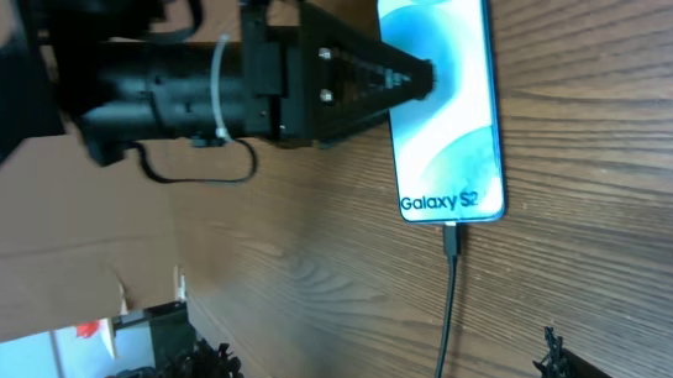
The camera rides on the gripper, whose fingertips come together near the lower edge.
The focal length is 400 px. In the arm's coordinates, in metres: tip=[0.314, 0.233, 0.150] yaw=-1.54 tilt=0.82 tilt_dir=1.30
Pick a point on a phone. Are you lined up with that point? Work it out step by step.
Phone: pixel (443, 125)
Spot straight below the gripper: (615, 244)
Error right in the image ≈ -0.107 m
Error up in the image ≈ 0.060 m
Image right, in the arm's axes = (cos(yaw), sin(yaw)) = (cos(-1.54), sin(-1.54)) = (0.031, -1.000)
Image up, in the arm's axes = (-sin(yaw), cos(yaw)) = (1.000, 0.031)
Move = error right · image right + error up · image up = -0.107 · (0.031, -1.000) + 0.060 · (1.000, 0.031) = (0.057, 0.109) m
Target = tip + move = (0.314, 0.233) + (0.057, 0.109) = (0.371, 0.342) m
Length of the move = √(0.057² + 0.109²) = 0.123 m
Lined up (within 0.02 m)? 0.123 ≥ 0.02, so no
